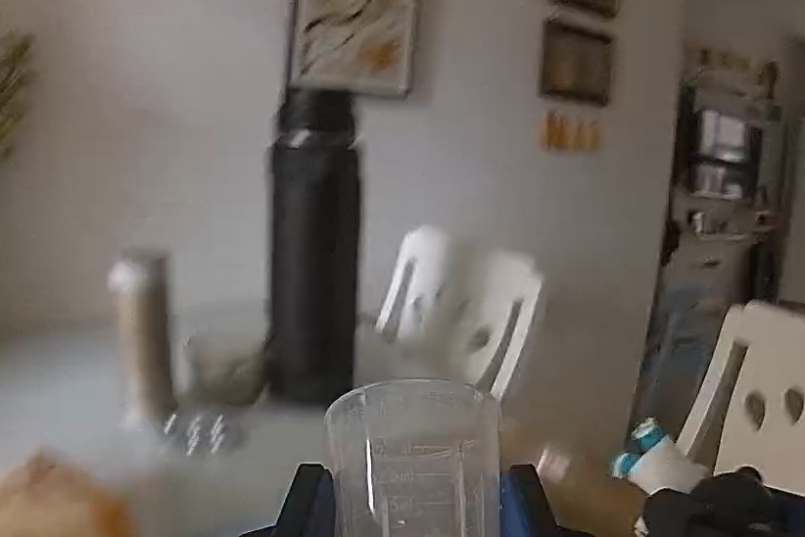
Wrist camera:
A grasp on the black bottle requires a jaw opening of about 4.0 inches.
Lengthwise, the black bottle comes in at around 14.7 inches.
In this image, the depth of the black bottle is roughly 25.6 inches.
